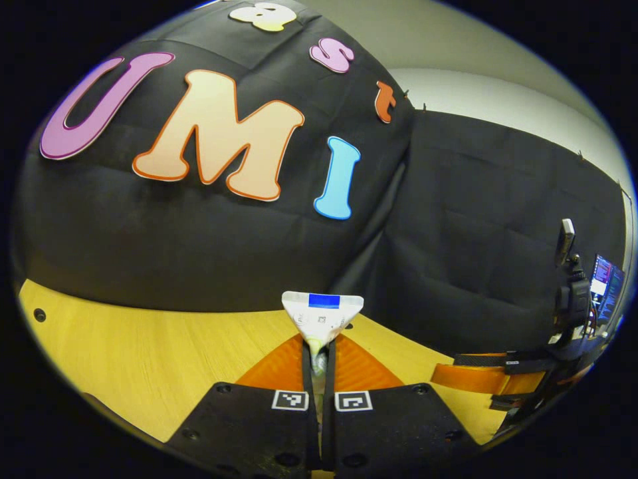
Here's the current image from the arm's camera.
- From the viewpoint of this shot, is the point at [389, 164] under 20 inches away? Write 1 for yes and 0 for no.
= 0
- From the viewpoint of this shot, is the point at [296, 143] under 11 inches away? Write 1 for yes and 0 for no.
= 0
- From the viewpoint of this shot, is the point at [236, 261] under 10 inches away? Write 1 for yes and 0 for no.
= 0
